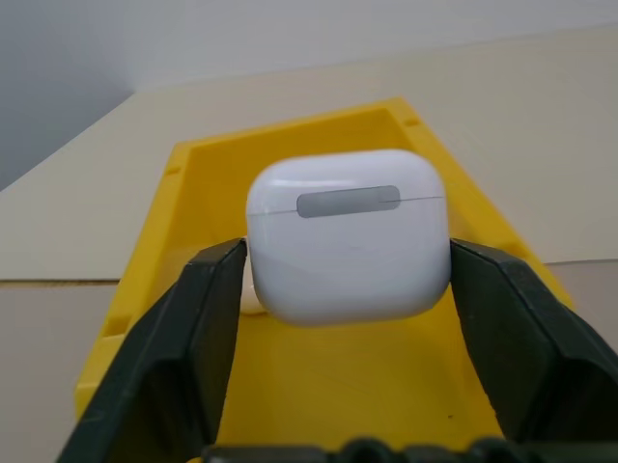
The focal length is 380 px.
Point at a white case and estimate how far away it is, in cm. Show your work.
Position in the image: (348, 237)
Edge pixels: (248, 246), (449, 228)
Size in the image = sqrt((449 - 248)**2 + (246 - 228)**2) = 202 px
Physical size ~ 4.9 cm
Depth = focal length * physical size / size in the image = 380 * 4.9 / 202 = 9.2 cm
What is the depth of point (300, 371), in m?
0.15
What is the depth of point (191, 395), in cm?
6.2
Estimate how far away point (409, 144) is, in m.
0.15
